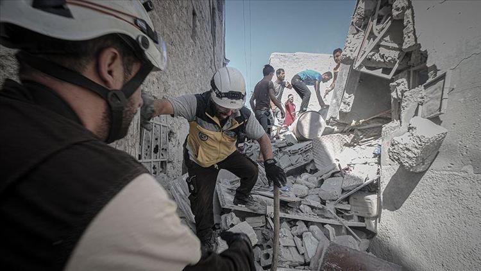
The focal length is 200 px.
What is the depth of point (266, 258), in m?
2.545
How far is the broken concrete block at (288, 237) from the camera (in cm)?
289.8
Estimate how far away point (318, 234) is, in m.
3.058
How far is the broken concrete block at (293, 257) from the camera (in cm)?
263.7
